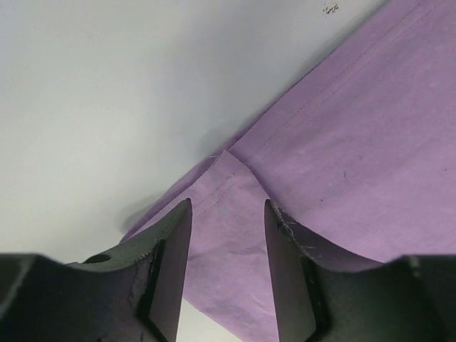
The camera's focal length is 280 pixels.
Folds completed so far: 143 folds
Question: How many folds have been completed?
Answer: 143 folds have been completed so far.

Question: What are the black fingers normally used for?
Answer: Gripping and picking things up

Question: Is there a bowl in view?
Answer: No, there is no bowl in view.

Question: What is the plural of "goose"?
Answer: Geese

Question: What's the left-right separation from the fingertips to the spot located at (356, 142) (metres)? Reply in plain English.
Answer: Laterally, the spot located at (356, 142) lies away from the gripper tips by 0.08 m to the right.

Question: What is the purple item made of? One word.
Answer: Fabric

